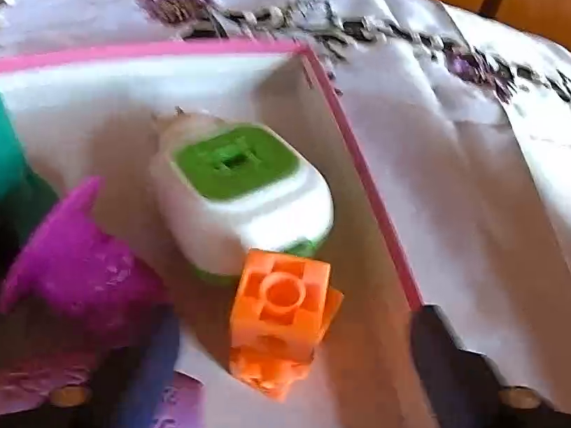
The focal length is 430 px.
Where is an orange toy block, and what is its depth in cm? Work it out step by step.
Position in the image: (283, 309)
Edge pixels: (231, 310), (323, 337)
Size in pixels = √((323 - 231)² + (337 - 310)²) = 96 px
True size ≈ 2.2 cm
Depth = focal length · true size / size in pixels = 430 · 2.2 / 96 = 9.9 cm
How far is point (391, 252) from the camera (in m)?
0.147
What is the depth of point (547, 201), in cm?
23.5
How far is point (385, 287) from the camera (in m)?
0.151
